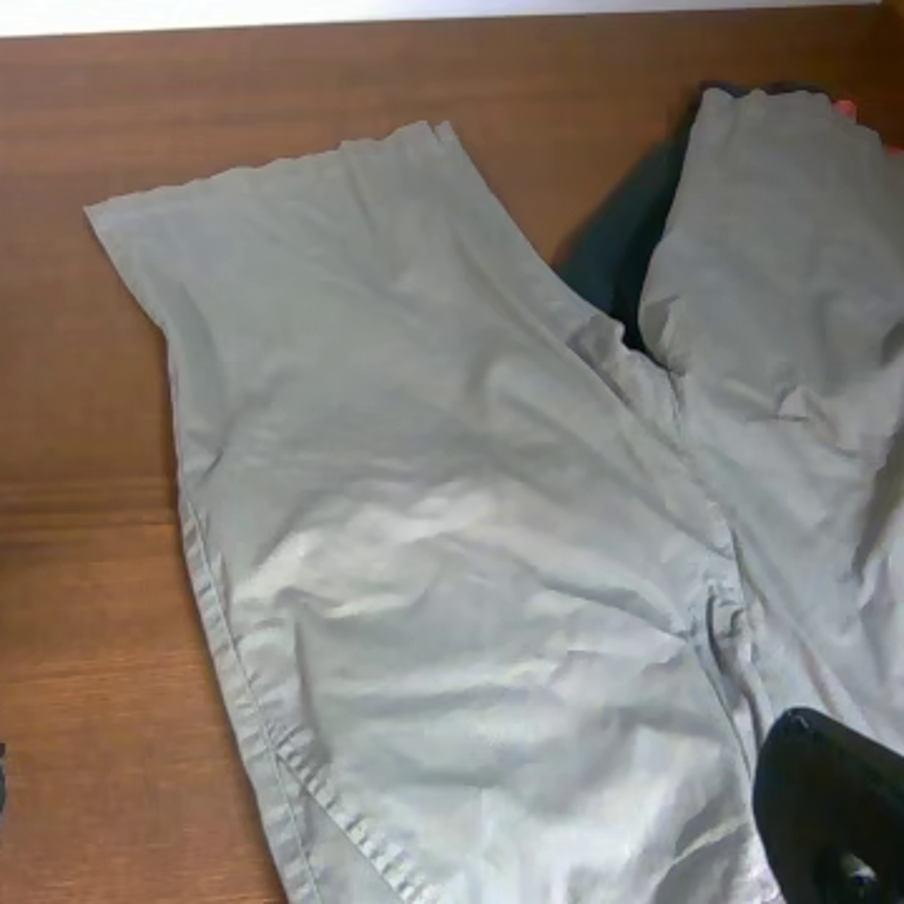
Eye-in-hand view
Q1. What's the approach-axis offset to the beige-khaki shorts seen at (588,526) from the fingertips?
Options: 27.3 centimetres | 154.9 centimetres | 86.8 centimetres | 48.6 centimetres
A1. 27.3 centimetres

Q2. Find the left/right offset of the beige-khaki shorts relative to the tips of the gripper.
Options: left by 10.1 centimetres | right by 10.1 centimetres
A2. right by 10.1 centimetres

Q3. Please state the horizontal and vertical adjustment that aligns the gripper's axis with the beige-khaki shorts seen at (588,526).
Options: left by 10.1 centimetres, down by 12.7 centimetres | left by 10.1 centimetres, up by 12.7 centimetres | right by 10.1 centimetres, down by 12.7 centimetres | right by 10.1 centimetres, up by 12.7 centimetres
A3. right by 10.1 centimetres, down by 12.7 centimetres

